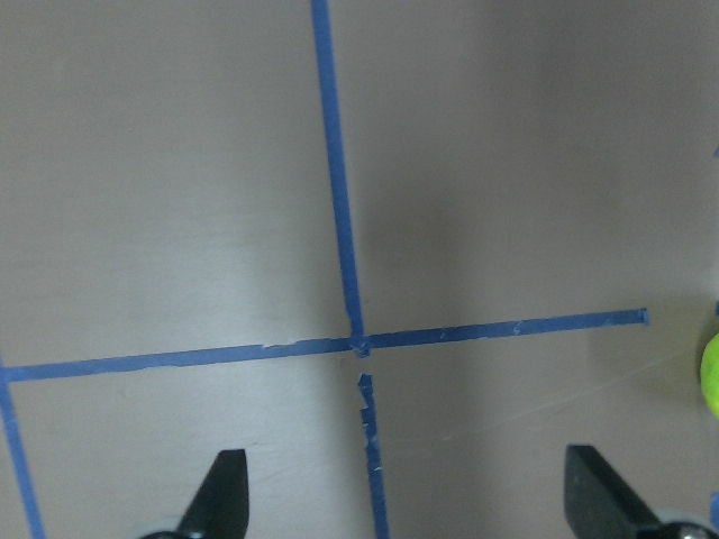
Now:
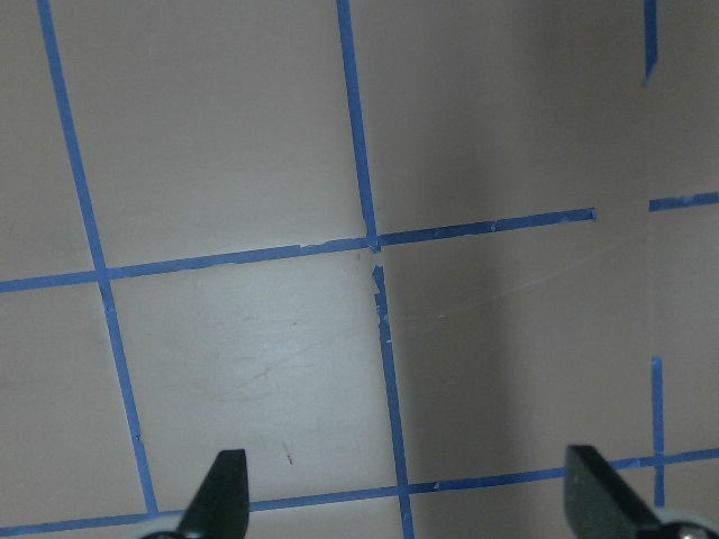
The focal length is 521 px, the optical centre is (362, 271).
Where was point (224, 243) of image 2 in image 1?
[161, 340]
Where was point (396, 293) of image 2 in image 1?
[387, 409]
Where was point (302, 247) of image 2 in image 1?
[266, 348]
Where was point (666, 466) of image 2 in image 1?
out of view
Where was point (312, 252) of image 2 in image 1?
[279, 354]
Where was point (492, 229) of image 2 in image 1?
[515, 332]
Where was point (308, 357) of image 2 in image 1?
[270, 486]
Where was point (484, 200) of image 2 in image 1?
[506, 294]
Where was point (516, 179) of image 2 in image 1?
[548, 268]
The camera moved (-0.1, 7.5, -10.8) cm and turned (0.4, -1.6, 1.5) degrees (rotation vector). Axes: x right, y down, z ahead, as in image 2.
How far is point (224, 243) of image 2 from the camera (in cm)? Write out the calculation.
Match in image 1: (161, 340)
Lens distortion: small
Corrected for the turn = (161, 340) rotated by (-0.4, 1.6, -1.5) degrees = (179, 348)
Disparity in y = 348 - 243 = 105 px
Pixels from centre = 348 - 271 = 77 px
Depth = (focal length * move down - pixels from centre * move ahead) / disparity = (521 * 7.5 - 77 * (-10.8)) / 105 = (3907.5 - (-831.6)) / 105 = 4739.1 / 105 = 45.1 cm
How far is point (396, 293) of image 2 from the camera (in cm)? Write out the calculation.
Match in image 1: (387, 409)
Lens distortion: small
Corrected for the turn = (387, 409) rotated by (-0.4, 1.6, -1.5) degrees = (405, 412)
Disparity in y = 412 - 293 = 119 px
Pixels from centre = 412 - 271 = 141 px
Depth = (focal length * move down - pixels from centre * move ahead) / disparity = (521 * 7.5 - 141 * (-10.8)) / 119 = (3907.5 - (-1522.8)) / 119 = 5430.3 / 119 = 45.6 cm
